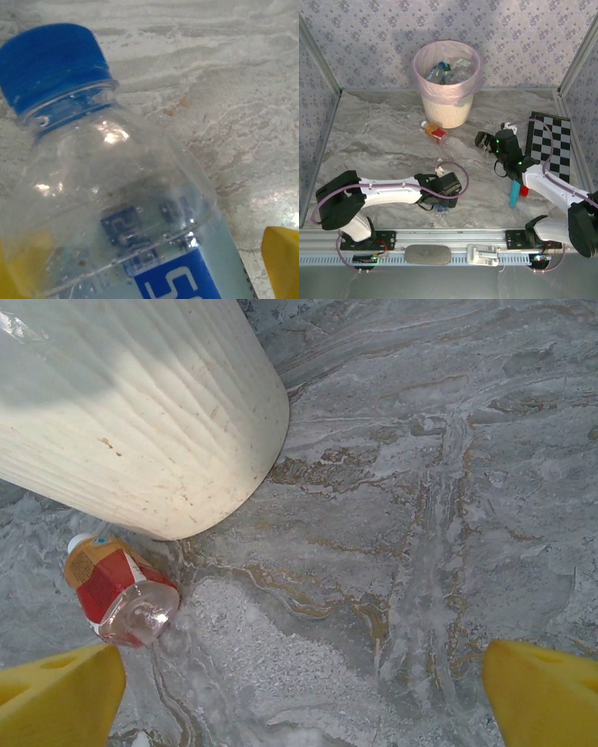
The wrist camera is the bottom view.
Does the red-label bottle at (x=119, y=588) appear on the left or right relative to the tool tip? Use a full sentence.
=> Measured against the claw, the red-label bottle at (x=119, y=588) lies left.
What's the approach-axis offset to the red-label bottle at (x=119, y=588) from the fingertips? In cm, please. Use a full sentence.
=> Only counting the approach direction, the red-label bottle at (x=119, y=588) is forward of the fingertip plane by 14.9 centimetres.
